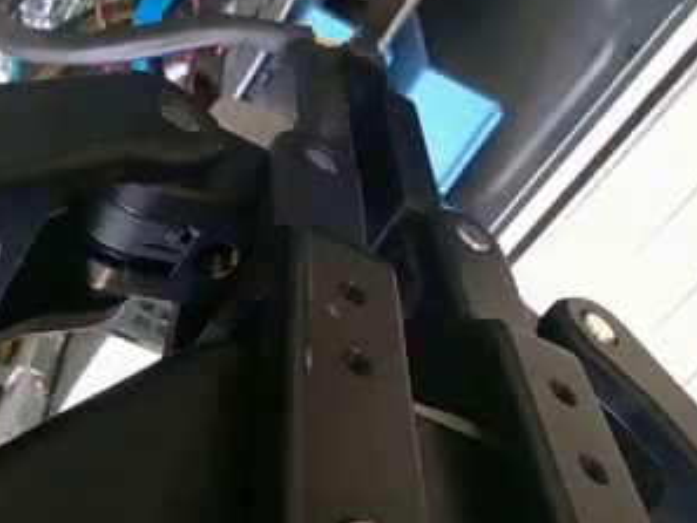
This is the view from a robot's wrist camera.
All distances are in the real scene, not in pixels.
need distance pixel column 43, row 303 to pixel column 468, row 428
Reply in plain English.
Answer: 4.9 cm or so.
Could you estimate how far pixel column 172, row 472 is from the camera? Reply in plain English.
Answer: 7.6 cm, roughly.
Depth ordering question: pixel column 43, row 303 in front of pixel column 383, row 83 relative to the camera?
Answer: Yes
Could you check if pixel column 498, row 235 is closer to the camera than 40 cm?
Answer: Yes
Camera-wise, pixel column 677, row 226 or pixel column 468, row 428, which is closer? Reply in plain English.
Answer: Pixel column 468, row 428 is closer.
What's the spatial distance between pixel column 383, row 83 and pixel column 677, row 226? Reply in plain English.
Answer: That's roughly 30.6 cm.
